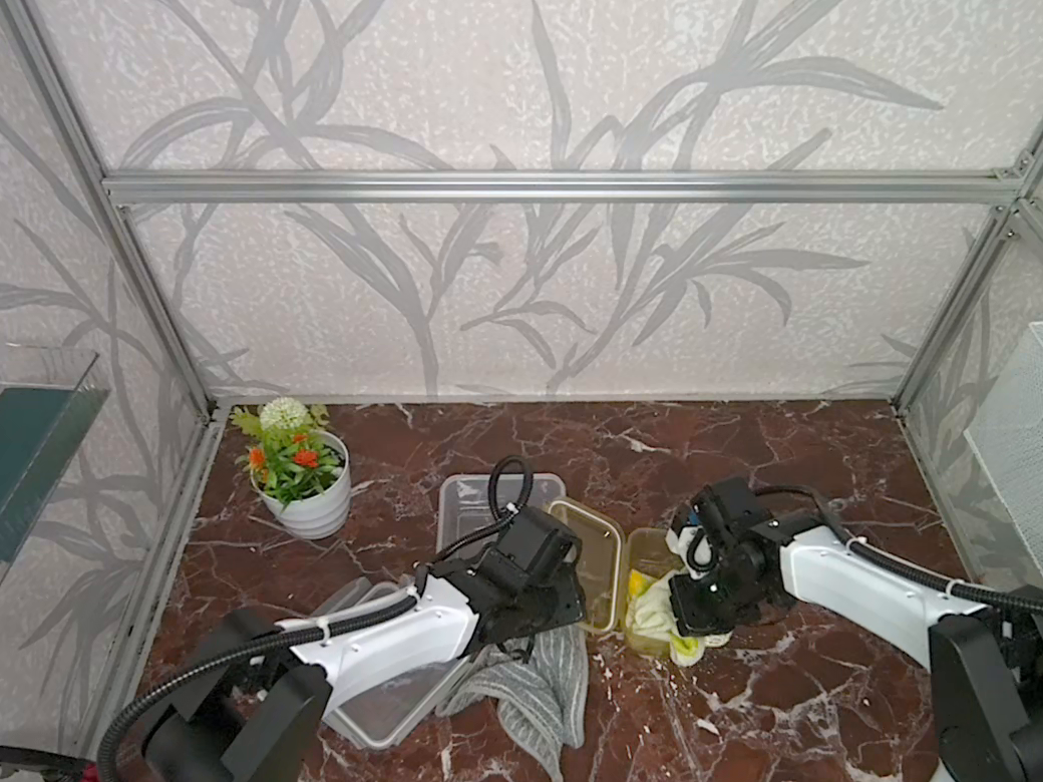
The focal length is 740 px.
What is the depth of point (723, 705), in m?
0.906
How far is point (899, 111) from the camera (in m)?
0.913
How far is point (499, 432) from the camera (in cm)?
119.6
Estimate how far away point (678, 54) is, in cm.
86.0
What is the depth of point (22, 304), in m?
0.847
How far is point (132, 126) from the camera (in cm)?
91.3
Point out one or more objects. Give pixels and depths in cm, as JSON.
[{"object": "red black spray bottle", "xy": [73, 781], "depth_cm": 72.8}, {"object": "white flower pot", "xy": [324, 513], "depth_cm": 101.4}, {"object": "green artificial plant with flowers", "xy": [291, 451], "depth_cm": 94.5}]
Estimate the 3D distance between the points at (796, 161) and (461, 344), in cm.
54.7
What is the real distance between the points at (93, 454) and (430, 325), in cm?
50.6
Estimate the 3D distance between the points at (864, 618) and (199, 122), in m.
0.929
